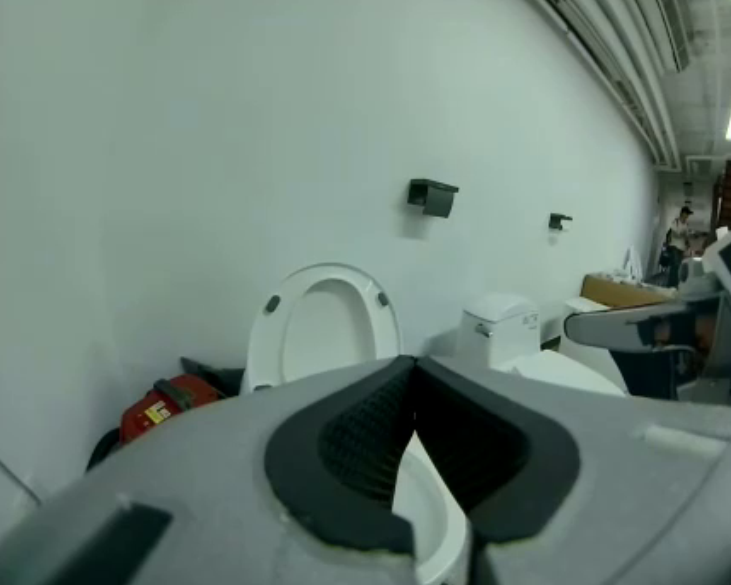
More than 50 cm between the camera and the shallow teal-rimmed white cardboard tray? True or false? This photo doesn't show any shallow teal-rimmed white cardboard tray.
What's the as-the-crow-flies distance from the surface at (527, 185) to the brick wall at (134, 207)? I can't see the brick wall here.
Give me the range from the camera to the surface at (544, 157). Around 120.7 cm.
Find the raised seat and give the pixel. (319, 323)
